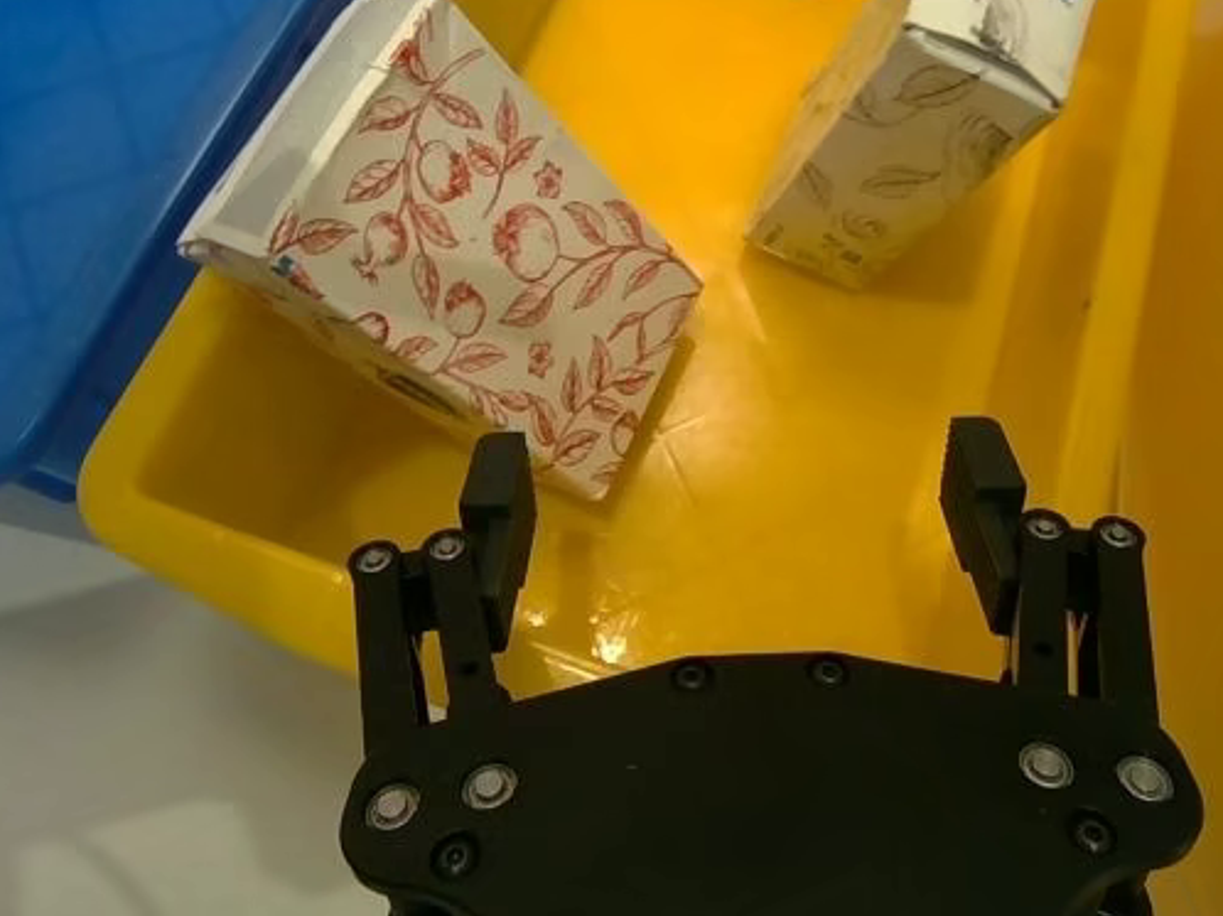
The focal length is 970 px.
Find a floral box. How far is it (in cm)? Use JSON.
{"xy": [448, 246], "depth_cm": 18.6}
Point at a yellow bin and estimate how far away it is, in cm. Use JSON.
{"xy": [804, 384], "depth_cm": 26.3}
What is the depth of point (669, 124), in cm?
29.3
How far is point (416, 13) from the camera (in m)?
0.175
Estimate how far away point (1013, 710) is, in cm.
11.4
